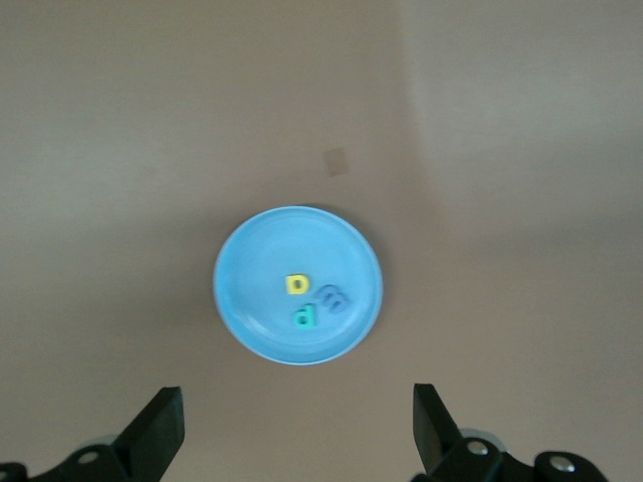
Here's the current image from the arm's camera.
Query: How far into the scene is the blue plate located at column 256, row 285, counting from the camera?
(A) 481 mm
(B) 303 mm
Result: A
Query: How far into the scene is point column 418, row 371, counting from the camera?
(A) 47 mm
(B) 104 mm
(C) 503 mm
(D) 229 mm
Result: C
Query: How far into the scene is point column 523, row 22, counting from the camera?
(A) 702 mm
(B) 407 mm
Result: B
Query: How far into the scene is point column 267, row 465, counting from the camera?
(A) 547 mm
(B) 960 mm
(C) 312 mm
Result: A
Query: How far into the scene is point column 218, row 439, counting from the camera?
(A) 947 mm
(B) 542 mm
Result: B
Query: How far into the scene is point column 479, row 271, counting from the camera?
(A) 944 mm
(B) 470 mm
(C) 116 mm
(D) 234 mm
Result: B
